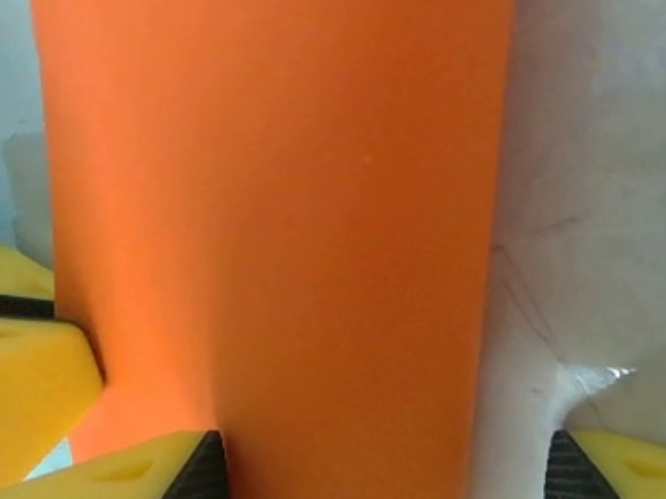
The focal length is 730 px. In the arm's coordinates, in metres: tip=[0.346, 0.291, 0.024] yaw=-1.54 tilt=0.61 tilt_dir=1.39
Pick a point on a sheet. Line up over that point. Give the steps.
Sheet: at (273, 153)
Where the gripper would land: (405, 447)
Error right in the image ≈ -0.017 m
Error up in the image ≈ 0.039 m
Image right, in the arm's axes = (cos(yaw), sin(yaw)) = (cos(-1.54), sin(-1.54)) = (0.031, -1.000)
Image up, in the arm's axes = (-sin(yaw), cos(yaw)) = (1.000, 0.031)
Move = error right × image right + error up × image up = -0.017 × (0.031, -1.000) + 0.039 × (1.000, 0.031) = (0.038, 0.018) m
Target = tip + move = (0.346, 0.291) + (0.038, 0.018) = (0.384, 0.309) m
Distance to move = √(0.038² + 0.018²) = 0.042 m
Lined up already (within 0.02 m)? 0.042 ≥ 0.02, so no
